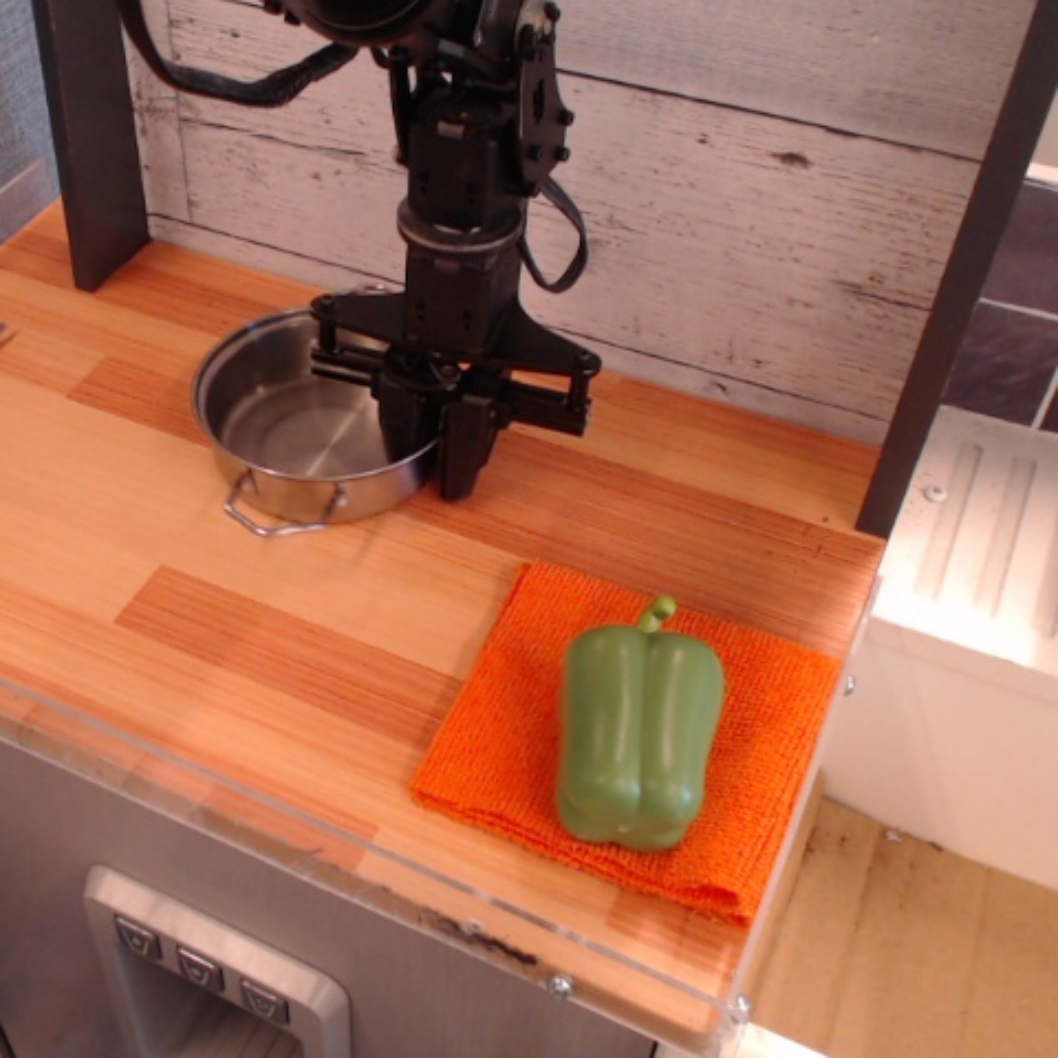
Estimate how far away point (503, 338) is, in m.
0.454
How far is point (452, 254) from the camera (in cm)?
41.5
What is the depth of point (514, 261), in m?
0.459
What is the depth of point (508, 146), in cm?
40.5
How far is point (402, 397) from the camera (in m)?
0.463
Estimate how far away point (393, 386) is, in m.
0.462
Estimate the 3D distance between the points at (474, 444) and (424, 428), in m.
0.031
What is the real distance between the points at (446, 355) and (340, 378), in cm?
4.9
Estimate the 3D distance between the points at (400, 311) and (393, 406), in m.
0.033
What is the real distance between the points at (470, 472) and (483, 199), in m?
0.105
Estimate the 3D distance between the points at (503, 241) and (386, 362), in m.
0.069
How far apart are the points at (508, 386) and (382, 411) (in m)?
0.045
